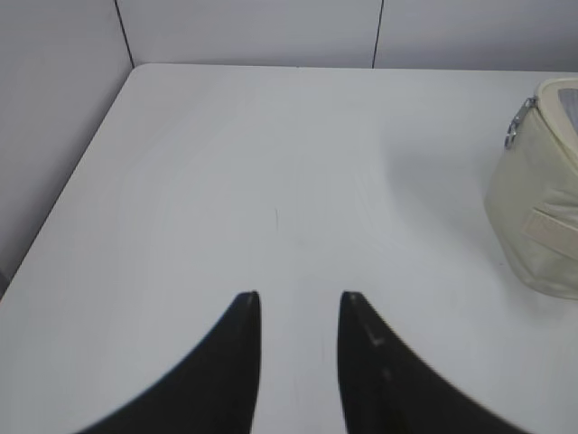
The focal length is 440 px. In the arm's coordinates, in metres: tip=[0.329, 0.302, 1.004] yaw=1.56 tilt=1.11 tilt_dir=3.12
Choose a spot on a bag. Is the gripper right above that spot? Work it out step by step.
Bag: pixel (542, 227)
Where the gripper would land: below the picture
Gap right in the picture ≈ 0.207 m
Gap up in the picture ≈ 0.179 m
Picture right, in the arm's axes = (cos(yaw), sin(yaw)) = (cos(1.56), sin(1.56)) = (0.011, 1.000)
Picture up, in the arm's axes = (-sin(yaw), cos(yaw)) = (-1.000, 0.011)
Move = gap right × picture right + gap up × picture up = 0.207 × (0.011, 1.000) + 0.179 × (-1.000, 0.011) = (-0.177, 0.209) m
Goal = tip + move = (0.329, 0.302) + (-0.177, 0.209) = (0.152, 0.511) m
Length of the move = √((-0.177)² + 0.209²) = 0.274 m
Lined up (within 0.02 m)? 0.274 ≥ 0.02, so no
